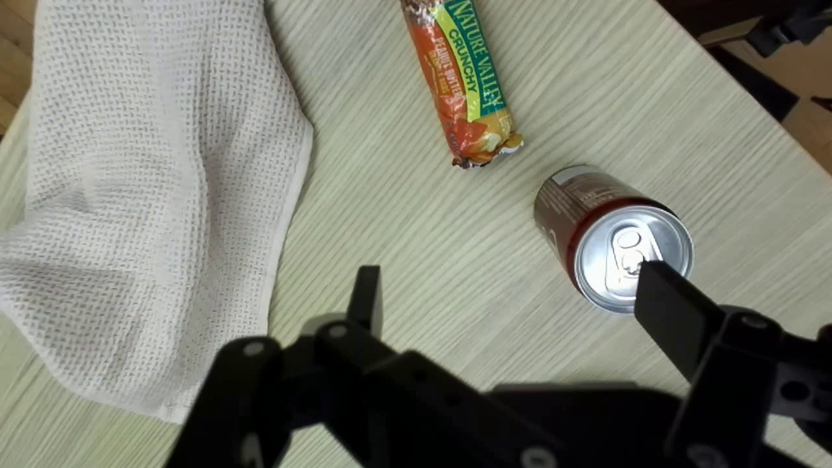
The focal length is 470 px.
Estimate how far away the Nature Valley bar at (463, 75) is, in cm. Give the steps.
Physical size ≈ 3.9 cm
Edges: (429, 87), (494, 66)
Size in the image = √((494 - 429)² + (87 - 66)²) = 68 px
Distance from the camera = focal length × physical size / size in the image = 470 × 3.9 / 68 = 27.0 cm
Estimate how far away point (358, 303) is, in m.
0.131
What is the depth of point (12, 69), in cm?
102.8
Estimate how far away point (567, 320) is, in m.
0.343
